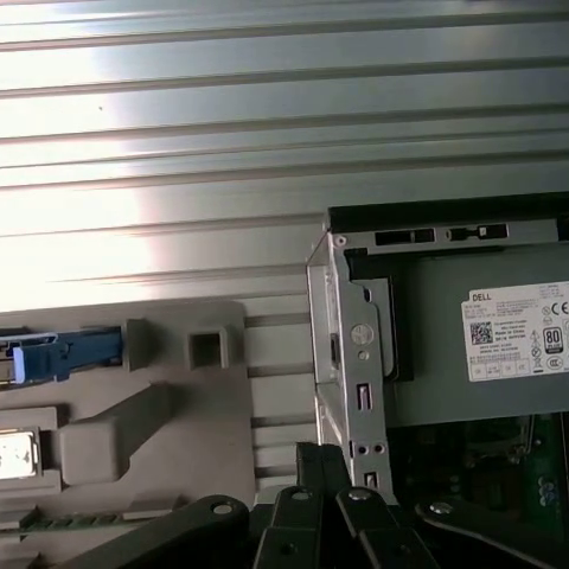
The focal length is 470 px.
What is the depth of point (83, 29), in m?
0.380
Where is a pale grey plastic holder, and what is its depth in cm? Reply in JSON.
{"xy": [191, 391], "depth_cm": 36.5}
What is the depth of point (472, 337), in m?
0.218
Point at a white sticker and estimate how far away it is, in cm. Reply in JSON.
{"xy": [505, 355], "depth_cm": 21.8}
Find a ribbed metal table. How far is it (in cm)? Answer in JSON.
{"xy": [268, 117], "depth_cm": 38.0}
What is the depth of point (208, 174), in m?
0.378
